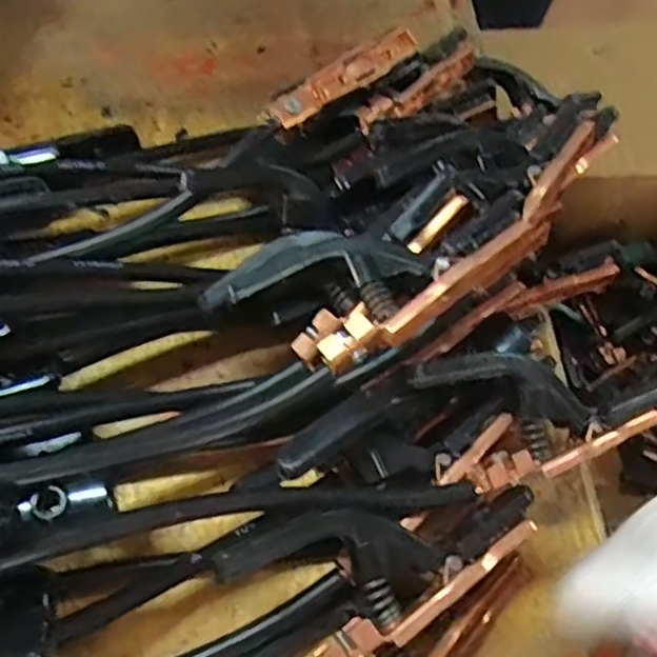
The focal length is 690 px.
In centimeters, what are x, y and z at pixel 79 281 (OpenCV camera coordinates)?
(-11.0, -2.1, 30.5)

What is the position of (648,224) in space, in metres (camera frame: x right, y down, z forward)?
(0.296, -0.096, 0.638)

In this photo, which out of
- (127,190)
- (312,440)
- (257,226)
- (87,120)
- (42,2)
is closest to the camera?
(312,440)

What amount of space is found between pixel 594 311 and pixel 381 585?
0.477 metres

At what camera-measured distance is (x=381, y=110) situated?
353mm

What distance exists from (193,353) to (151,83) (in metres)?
0.188

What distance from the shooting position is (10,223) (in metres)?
0.321

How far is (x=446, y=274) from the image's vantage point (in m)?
0.259

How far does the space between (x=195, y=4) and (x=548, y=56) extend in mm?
338

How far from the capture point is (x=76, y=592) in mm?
259

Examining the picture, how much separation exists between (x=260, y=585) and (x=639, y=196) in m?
0.475

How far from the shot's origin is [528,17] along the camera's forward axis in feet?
4.038

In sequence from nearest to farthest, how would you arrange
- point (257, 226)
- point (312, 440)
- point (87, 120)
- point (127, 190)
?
point (312, 440), point (127, 190), point (257, 226), point (87, 120)

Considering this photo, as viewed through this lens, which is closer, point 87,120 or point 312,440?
point 312,440

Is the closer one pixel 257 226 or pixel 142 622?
pixel 142 622

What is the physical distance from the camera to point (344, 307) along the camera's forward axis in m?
0.283

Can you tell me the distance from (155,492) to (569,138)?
0.785 ft

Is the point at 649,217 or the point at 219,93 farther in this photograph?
the point at 649,217

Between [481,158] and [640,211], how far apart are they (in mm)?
359

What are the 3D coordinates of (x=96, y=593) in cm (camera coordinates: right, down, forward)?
(-8.8, 10.1, 26.1)

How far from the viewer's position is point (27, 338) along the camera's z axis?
0.995ft

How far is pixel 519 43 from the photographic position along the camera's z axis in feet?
2.065

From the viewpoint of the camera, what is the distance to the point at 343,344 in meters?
0.251
